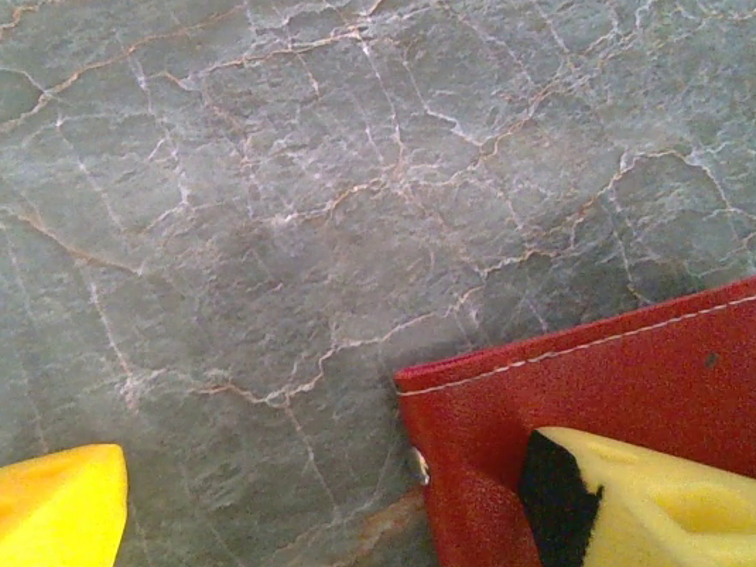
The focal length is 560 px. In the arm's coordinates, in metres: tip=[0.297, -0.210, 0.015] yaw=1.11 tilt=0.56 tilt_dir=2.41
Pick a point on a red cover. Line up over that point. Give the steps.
Red cover: pixel (674, 376)
Spot straight below the gripper: (319, 445)
Gap right in the picture ≈ 0.061 m
Gap up in the picture ≈ 0.011 m
Picture right, in the arm's axes = (cos(yaw), sin(yaw)) = (cos(1.11), sin(1.11)) = (0.445, 0.896)
Picture up, in the arm's axes = (-sin(yaw), cos(yaw)) = (-0.896, 0.445)
Move = gap right · picture right + gap up · picture up = 0.061 · (0.445, 0.896) + 0.011 · (-0.896, 0.445) = (0.017, 0.060) m
Goal = tip + move = (0.297, -0.210) + (0.017, 0.060) = (0.314, -0.150) m
Distance to move = √(0.017² + 0.060²) = 0.062 m
Already lined up (within 0.02 m)? 0.062 ≥ 0.02, so no
